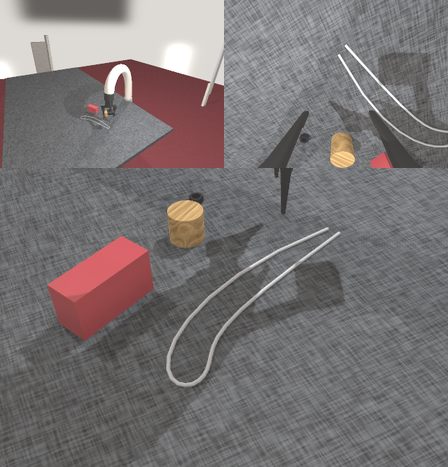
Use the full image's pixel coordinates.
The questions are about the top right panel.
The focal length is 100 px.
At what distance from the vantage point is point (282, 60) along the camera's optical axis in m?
0.145

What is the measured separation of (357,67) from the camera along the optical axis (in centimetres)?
14.7

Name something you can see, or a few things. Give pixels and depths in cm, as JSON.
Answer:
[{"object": "cylinder", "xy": [342, 150], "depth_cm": 16.0}, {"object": "nut", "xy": [304, 139], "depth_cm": 19.7}]

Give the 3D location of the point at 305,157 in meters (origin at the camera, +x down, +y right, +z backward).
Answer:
(0.161, -0.066, -0.222)

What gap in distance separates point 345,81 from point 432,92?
13.9cm

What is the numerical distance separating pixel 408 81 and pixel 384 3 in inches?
4.36

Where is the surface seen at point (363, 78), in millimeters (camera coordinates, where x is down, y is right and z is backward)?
(-9, 41, -153)

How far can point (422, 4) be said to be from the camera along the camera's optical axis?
0.118 metres

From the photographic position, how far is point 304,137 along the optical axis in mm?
188

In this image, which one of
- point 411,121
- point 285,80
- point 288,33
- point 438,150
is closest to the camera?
point 288,33

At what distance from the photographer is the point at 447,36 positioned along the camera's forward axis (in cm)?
13.0

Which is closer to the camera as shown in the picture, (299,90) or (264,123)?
(299,90)

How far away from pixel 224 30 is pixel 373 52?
20.1 centimetres

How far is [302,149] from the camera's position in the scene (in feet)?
0.698

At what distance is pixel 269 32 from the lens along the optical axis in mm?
132

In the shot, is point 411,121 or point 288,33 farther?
point 411,121

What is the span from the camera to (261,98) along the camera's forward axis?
0.169 meters

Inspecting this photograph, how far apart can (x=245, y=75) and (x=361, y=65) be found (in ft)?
0.579
